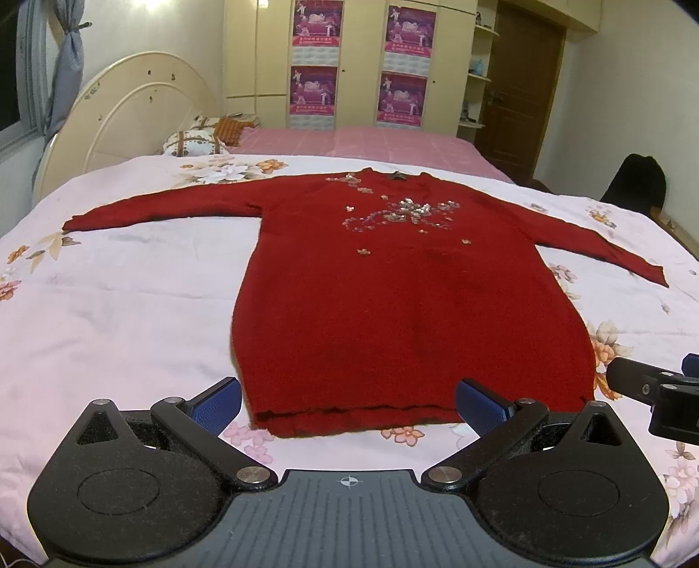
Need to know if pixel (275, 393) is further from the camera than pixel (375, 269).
No
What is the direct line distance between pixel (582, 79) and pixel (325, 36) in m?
2.616 meters
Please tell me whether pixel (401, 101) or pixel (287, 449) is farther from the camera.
Pixel (401, 101)
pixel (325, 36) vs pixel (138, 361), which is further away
Pixel (325, 36)
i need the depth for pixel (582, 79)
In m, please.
2.122 meters
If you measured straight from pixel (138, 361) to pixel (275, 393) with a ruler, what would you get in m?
0.155 meters
